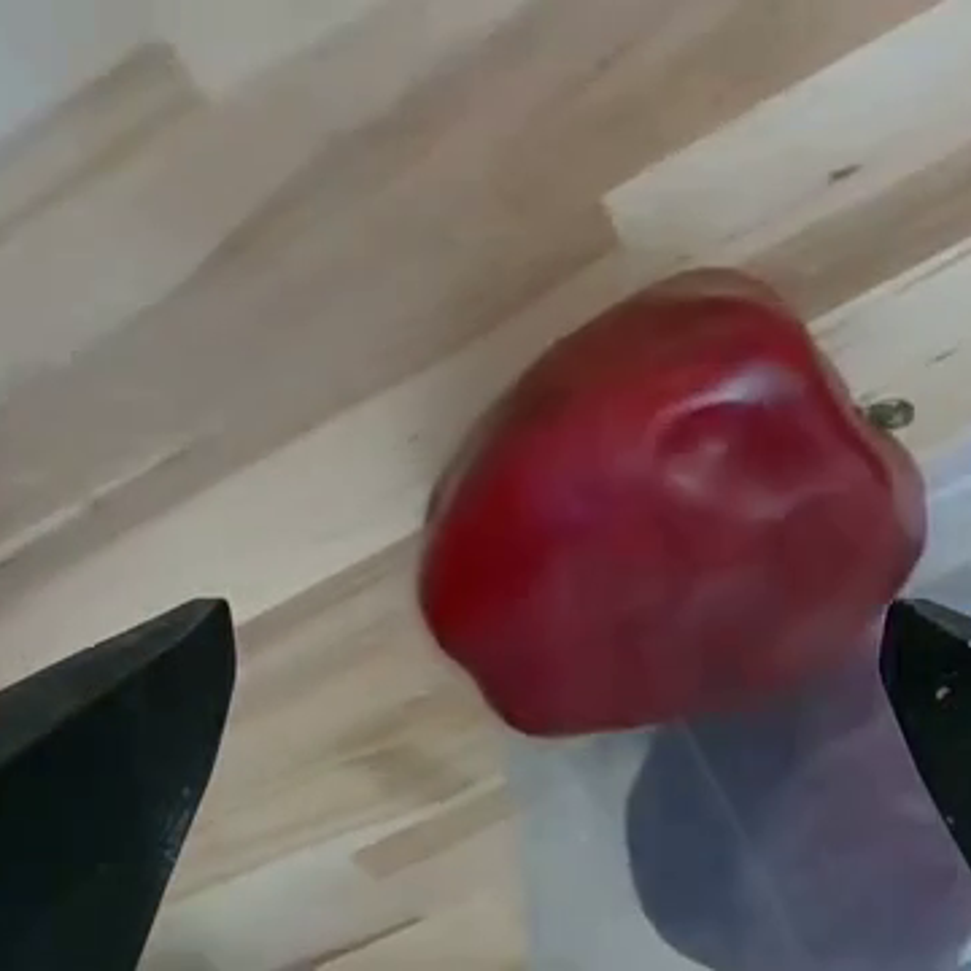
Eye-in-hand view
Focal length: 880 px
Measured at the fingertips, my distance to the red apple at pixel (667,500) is 0.027 m.
